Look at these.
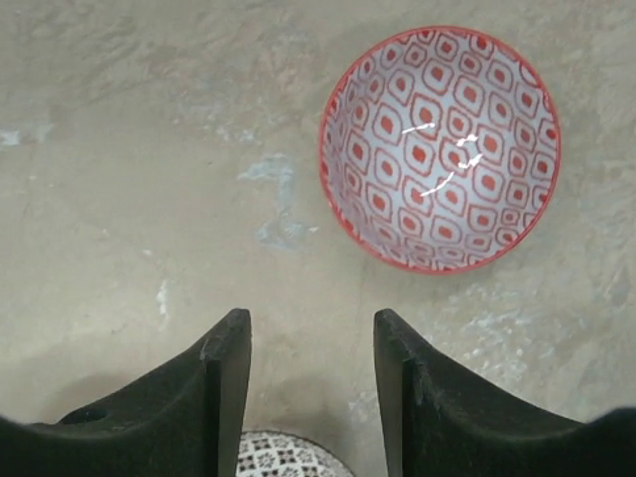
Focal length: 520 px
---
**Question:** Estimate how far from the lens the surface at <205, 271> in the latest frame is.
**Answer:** 0.306 metres

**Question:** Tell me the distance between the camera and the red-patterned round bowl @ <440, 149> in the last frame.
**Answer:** 0.297 metres

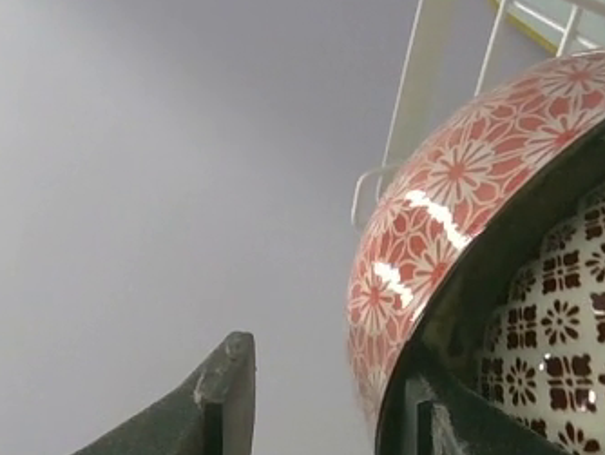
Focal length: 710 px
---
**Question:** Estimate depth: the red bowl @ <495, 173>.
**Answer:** 0.126 metres

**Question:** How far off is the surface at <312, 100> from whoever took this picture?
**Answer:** 0.614 metres

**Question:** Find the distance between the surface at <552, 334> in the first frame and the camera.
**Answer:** 0.310 metres

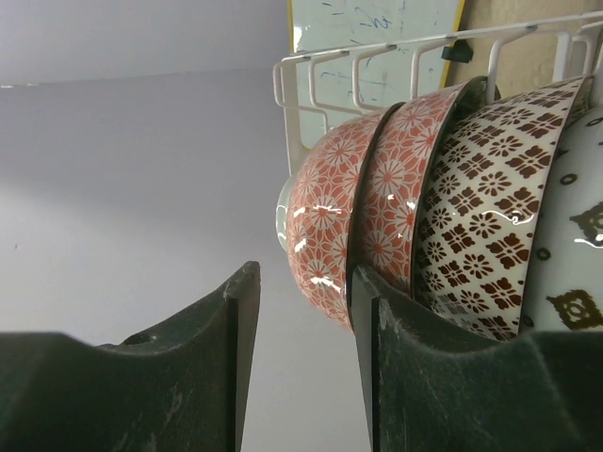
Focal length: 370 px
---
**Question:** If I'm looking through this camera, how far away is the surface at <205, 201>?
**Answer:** 0.624 metres

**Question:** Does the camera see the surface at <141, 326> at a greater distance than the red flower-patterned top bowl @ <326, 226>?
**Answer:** yes

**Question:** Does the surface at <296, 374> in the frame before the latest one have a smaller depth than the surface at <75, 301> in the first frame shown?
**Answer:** no

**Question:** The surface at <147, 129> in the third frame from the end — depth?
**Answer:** 0.304 metres

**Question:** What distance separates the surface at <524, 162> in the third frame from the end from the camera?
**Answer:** 0.268 metres

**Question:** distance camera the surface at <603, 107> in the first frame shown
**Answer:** 0.309 metres

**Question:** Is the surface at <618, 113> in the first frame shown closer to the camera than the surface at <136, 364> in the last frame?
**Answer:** no

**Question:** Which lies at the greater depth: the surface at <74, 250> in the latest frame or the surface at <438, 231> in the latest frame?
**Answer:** the surface at <74, 250> in the latest frame

